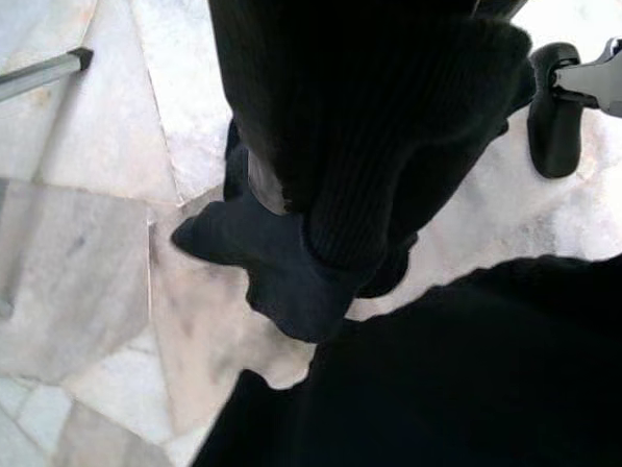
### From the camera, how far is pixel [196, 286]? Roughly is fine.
611 mm

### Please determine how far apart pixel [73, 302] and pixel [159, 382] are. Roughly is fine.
178 mm

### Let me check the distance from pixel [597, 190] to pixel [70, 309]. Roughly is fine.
789 mm

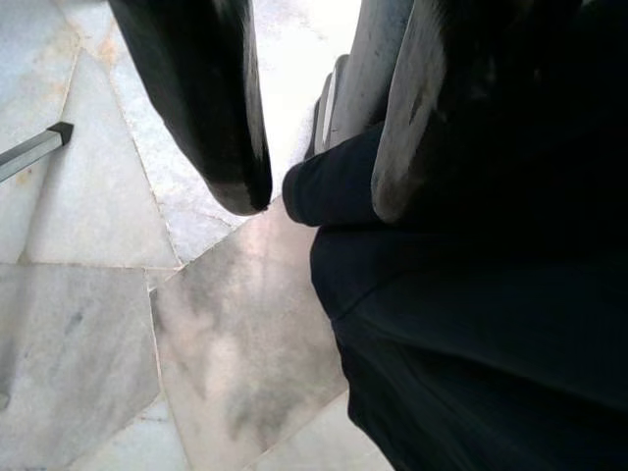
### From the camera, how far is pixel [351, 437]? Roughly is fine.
586 mm

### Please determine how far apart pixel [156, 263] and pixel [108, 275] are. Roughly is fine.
73 mm

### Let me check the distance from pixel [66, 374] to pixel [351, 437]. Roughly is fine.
434 mm

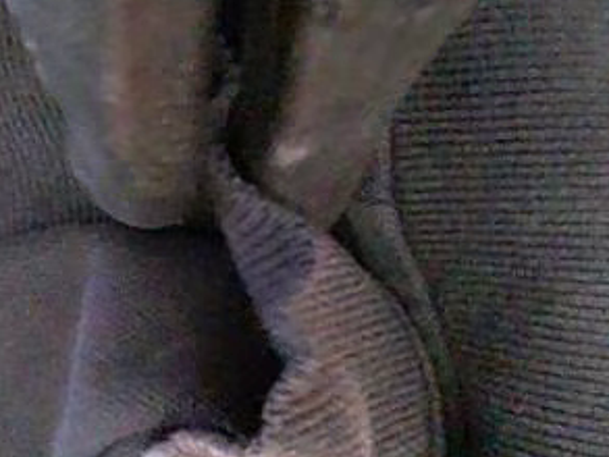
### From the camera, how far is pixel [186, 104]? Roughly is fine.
71 mm

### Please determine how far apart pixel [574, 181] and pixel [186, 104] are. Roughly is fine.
43 mm

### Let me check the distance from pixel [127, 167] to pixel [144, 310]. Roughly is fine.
20 mm

